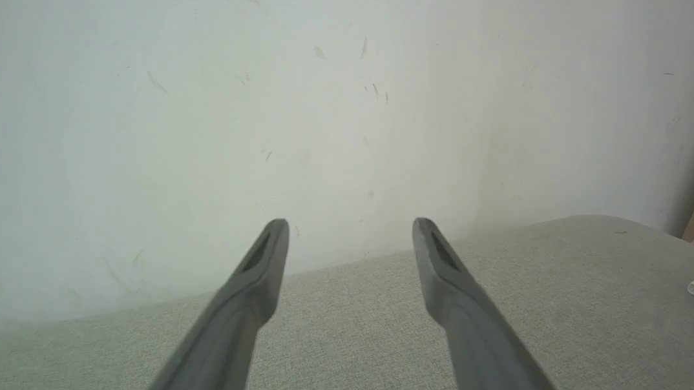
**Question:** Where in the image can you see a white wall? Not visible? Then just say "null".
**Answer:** (x=273, y=87)

